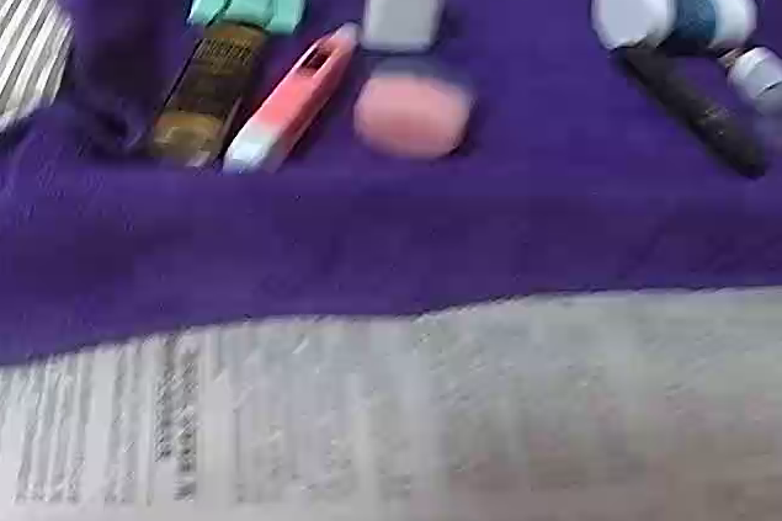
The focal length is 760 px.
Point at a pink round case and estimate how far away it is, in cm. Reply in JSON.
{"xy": [410, 112], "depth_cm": 22.2}
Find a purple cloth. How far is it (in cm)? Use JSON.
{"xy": [414, 239], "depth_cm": 18.1}
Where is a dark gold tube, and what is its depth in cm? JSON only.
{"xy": [211, 91], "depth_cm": 22.6}
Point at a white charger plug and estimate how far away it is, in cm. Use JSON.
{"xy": [404, 1], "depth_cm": 26.0}
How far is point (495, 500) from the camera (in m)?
0.165
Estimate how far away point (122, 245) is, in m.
0.166
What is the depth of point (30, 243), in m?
0.160
